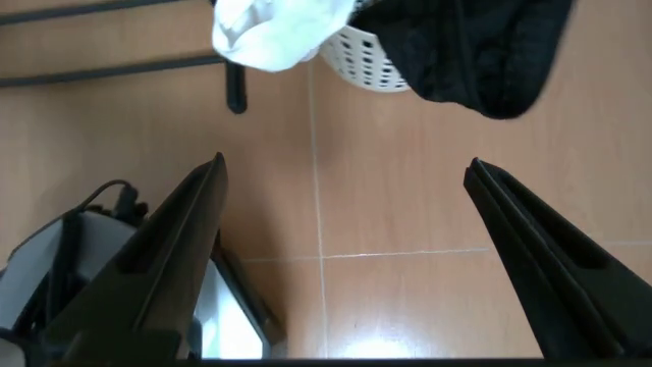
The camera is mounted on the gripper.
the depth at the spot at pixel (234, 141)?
0.750 meters
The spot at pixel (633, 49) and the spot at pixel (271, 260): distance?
0.873 meters
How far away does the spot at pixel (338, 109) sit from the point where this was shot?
0.726 meters
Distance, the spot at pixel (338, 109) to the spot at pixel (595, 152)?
0.536 meters
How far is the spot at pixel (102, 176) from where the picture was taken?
0.783 meters
